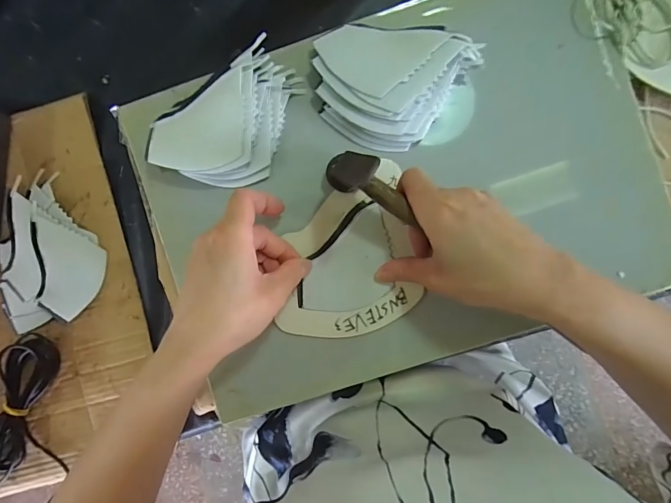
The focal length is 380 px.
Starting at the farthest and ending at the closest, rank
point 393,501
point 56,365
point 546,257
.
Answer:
point 56,365
point 546,257
point 393,501

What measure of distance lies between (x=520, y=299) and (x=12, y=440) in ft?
1.52

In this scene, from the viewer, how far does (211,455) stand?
1.03 metres

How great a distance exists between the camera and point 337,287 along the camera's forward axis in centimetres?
31.5

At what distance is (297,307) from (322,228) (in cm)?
6.9

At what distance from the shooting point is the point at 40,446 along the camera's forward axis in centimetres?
33.9

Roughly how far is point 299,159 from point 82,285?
24.4 centimetres

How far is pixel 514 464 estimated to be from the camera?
210 millimetres

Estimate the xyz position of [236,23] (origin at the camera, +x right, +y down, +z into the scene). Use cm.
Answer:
(-9.5, -21.3, 36.5)

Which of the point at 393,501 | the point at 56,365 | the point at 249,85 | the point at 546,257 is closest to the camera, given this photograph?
the point at 393,501

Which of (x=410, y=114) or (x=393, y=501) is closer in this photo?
(x=393, y=501)

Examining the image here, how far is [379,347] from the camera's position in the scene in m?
0.32

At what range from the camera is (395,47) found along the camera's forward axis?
0.31m

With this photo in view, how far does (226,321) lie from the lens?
233 millimetres

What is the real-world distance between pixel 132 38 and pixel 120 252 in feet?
0.69

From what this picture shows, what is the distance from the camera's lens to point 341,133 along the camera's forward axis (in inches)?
12.83

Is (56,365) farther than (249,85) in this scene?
Yes

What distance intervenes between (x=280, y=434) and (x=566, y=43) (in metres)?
0.45

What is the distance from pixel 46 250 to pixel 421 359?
0.36 meters

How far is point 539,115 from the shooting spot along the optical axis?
35.2 cm

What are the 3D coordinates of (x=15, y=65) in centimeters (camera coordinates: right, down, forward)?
(-32.0, -18.5, 36.7)

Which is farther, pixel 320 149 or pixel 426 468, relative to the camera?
pixel 320 149

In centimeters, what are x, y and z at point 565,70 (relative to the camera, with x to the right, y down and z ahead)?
(18.7, -14.7, 33.8)
